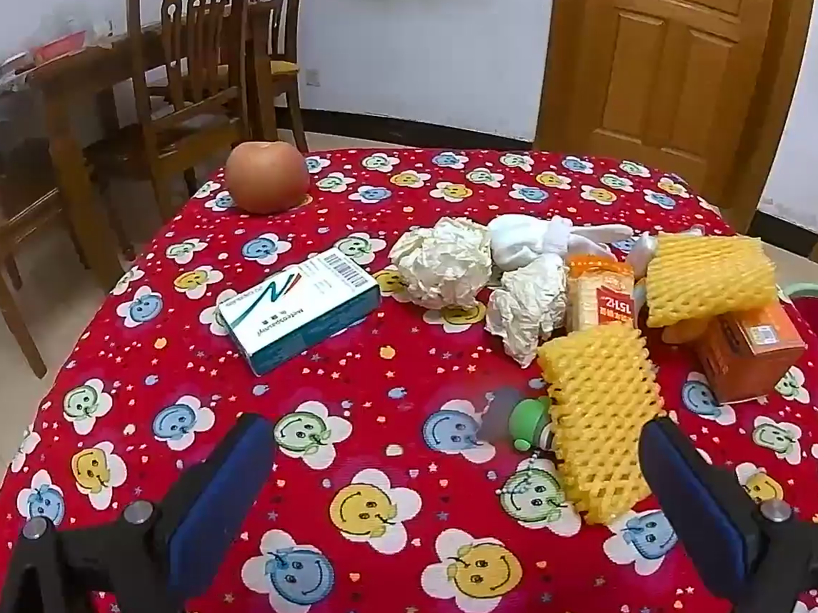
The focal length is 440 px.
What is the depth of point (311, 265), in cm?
26.4
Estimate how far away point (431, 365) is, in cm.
23.6
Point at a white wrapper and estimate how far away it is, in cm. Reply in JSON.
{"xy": [441, 262], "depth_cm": 24.3}
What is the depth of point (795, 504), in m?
0.160
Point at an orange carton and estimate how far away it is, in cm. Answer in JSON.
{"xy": [747, 349], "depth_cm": 19.2}
